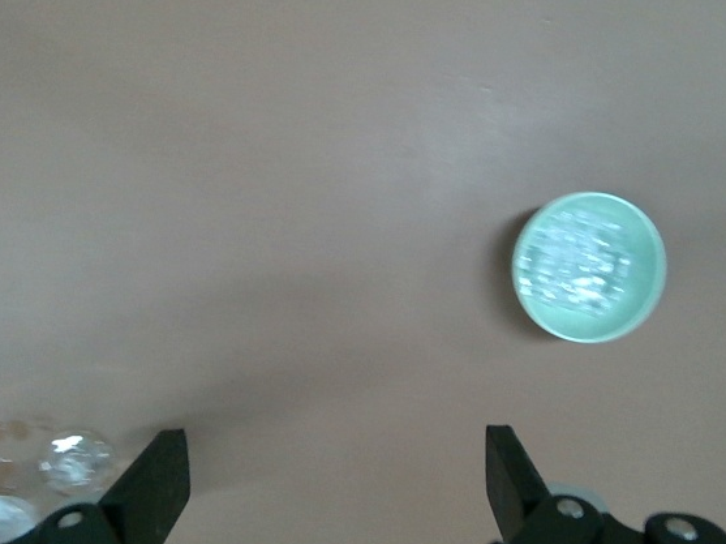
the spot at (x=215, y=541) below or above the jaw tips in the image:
below
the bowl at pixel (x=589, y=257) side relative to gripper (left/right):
right
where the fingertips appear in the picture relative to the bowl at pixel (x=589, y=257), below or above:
below
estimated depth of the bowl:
475 mm
